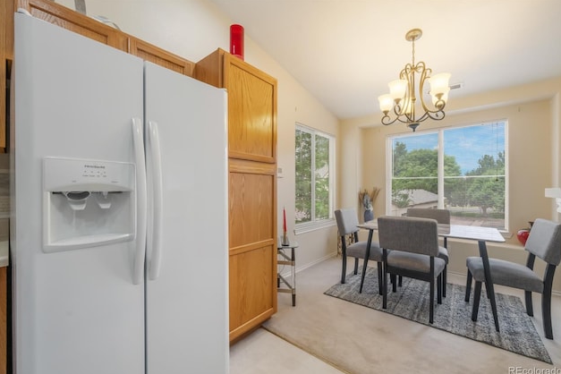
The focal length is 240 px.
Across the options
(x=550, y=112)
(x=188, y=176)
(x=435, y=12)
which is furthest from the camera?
(x=550, y=112)

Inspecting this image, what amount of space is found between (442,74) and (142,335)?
271cm

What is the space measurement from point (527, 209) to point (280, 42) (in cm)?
386

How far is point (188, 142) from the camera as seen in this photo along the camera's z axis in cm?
119

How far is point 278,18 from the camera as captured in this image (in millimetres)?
2447

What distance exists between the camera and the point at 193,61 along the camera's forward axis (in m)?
2.15

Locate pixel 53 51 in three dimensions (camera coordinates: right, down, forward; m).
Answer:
(-0.79, -0.47, 0.81)

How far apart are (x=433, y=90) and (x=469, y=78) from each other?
1.43m

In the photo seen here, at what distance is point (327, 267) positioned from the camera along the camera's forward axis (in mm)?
3662

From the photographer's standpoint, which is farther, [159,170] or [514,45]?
[514,45]

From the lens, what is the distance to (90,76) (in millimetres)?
892

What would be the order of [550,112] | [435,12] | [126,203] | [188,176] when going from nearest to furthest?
[126,203]
[188,176]
[435,12]
[550,112]

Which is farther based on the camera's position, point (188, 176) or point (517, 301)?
point (517, 301)

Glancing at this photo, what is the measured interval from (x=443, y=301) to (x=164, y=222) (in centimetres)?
294

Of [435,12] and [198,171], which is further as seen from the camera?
[435,12]

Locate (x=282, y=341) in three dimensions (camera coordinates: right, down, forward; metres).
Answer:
(0.01, 1.28, 1.94)

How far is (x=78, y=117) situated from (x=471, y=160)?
4.58 meters

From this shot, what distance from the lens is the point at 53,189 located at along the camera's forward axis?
0.81m

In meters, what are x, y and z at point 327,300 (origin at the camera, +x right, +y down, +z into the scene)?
(0.52, 1.27, 2.63)

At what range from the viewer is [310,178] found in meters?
3.88

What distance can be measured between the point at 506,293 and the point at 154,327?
3669 mm

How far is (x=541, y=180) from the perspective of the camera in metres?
3.05

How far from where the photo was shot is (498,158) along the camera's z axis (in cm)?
340
